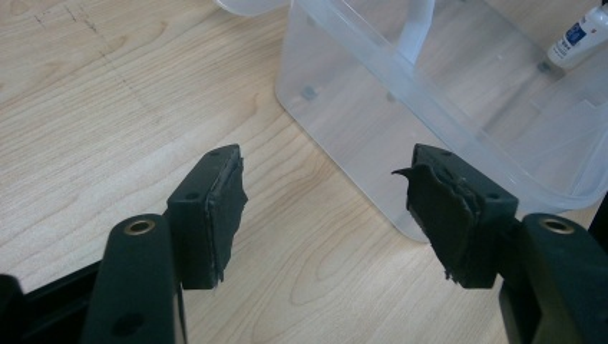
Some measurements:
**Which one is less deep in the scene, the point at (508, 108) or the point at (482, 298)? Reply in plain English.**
Pretty sure it's the point at (482, 298).

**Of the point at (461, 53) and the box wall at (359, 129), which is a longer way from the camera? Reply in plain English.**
The point at (461, 53) is more distant.

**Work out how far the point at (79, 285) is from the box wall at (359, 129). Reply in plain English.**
6.2 inches or so.

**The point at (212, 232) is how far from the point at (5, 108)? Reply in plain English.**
About 8.2 inches, straight-line.

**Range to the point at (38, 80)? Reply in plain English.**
It's about 8.0 inches away.

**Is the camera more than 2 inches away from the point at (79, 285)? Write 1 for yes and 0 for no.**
1

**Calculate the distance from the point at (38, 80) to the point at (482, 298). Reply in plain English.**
Approximately 13.1 inches.

